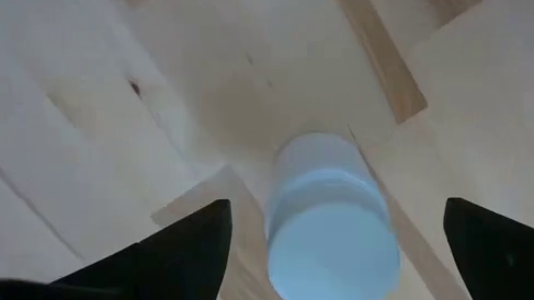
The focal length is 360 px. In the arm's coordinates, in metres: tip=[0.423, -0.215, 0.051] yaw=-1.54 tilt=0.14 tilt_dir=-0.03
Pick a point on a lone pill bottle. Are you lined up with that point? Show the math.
Lone pill bottle: at (330, 225)
Going straight down, the gripper lands at: (342, 215)
Offset right in the picture ~ -0.005 m
Offset up in the picture ~ 0.004 m
Picture right, in the arm's axes = (cos(yaw), sin(yaw)) = (cos(-1.54), sin(-1.54)) = (0.031, -1.000)
Picture up, in the arm's axes = (-sin(yaw), cos(yaw)) = (1.000, 0.031)
Move = offset right * picture right + offset up * picture up = -0.005 * (0.031, -1.000) + 0.004 * (1.000, 0.031) = (0.004, 0.005) m
New position = tip + move = (0.423, -0.215) + (0.004, 0.005) = (0.427, -0.210) m
Length of the move = sqrt(0.004**2 + 0.005**2) = 0.006 m
Lined up (within 0.02 m)? 0.006 < 0.02, so yes
